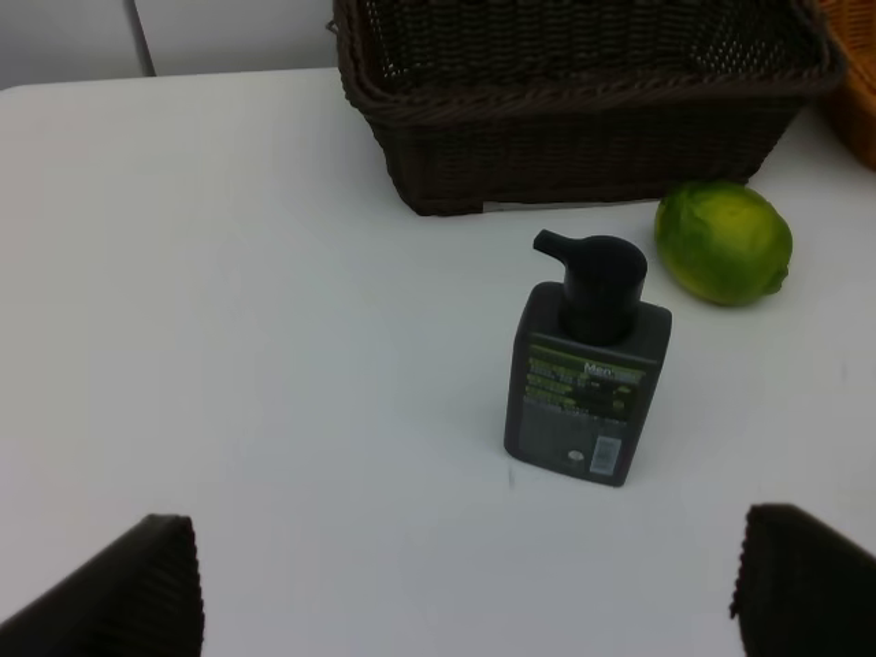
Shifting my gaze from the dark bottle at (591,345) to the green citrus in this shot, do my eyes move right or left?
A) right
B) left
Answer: A
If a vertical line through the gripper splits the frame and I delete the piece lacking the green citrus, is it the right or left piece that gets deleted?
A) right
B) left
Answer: B
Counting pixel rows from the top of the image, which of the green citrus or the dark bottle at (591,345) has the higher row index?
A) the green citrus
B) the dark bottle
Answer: B
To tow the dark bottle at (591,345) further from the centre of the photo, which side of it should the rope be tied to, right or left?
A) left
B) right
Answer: B
